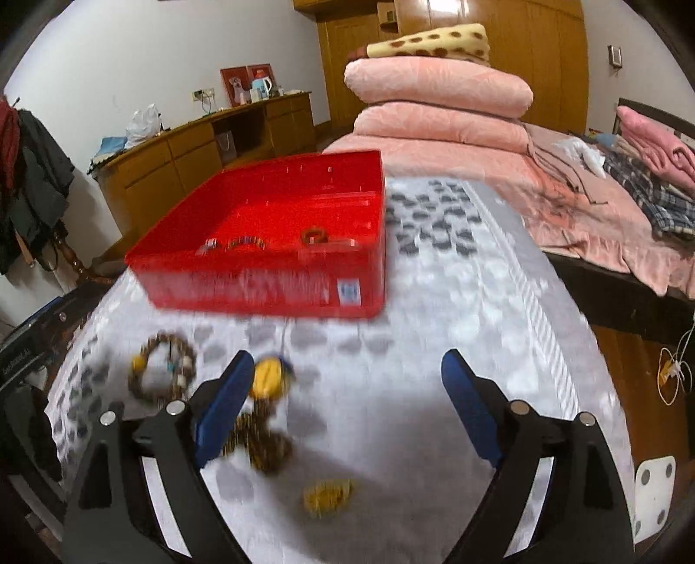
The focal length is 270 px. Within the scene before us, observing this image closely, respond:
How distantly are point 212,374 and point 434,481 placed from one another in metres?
0.166

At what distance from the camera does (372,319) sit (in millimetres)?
199

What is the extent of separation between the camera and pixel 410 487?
10.8cm

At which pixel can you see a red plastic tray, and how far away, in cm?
[269,286], 18.6 cm

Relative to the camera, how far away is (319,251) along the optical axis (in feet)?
0.526

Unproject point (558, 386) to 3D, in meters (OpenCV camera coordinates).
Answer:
(0.143, 0.070, 0.130)

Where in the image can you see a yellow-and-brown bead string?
[265, 408]

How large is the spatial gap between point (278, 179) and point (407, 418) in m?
0.345

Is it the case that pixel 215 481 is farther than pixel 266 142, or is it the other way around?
pixel 266 142

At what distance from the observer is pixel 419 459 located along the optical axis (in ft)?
0.394

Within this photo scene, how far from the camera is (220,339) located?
0.198m

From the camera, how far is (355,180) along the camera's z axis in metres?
0.347

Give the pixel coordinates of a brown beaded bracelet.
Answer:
(163, 369)

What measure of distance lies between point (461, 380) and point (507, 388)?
0.283ft

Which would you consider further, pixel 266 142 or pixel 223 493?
pixel 266 142

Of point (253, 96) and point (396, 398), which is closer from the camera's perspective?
point (396, 398)

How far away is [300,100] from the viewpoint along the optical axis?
2.195 m

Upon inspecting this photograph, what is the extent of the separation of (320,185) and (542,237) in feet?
2.096

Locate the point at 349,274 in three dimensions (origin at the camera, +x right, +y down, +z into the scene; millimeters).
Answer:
(0, -6, 171)

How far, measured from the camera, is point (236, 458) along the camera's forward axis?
12.6 cm
